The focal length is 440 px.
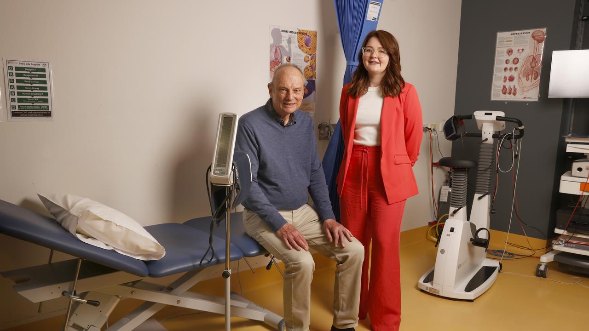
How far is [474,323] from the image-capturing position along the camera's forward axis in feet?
8.32

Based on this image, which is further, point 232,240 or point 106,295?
point 232,240

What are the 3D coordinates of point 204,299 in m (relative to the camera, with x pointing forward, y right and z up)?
(2.29, -0.47, -0.71)

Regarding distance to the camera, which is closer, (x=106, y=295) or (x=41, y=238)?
(x=41, y=238)

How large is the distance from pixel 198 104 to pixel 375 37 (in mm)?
1053

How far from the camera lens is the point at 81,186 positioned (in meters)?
2.19

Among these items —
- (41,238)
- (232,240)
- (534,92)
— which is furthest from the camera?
(534,92)

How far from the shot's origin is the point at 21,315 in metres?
2.10

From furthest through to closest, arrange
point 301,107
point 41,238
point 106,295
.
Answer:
point 301,107 → point 106,295 → point 41,238

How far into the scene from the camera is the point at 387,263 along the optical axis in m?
2.38

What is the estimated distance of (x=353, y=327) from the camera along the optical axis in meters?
2.27

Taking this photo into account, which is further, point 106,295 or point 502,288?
point 502,288

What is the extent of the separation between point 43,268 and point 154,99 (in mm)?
1003

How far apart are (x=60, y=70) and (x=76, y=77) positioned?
75mm

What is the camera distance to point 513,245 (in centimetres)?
389

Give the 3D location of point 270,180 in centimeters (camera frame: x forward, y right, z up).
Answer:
(218, -12, -7)

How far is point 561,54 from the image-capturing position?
133 inches

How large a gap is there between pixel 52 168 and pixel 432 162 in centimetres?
311

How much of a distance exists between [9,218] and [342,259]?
4.70 ft

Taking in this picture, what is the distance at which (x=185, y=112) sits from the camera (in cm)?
248

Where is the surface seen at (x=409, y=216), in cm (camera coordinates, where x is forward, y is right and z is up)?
(392, 103, -46)

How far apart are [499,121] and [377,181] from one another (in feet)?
4.32

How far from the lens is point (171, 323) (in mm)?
2395
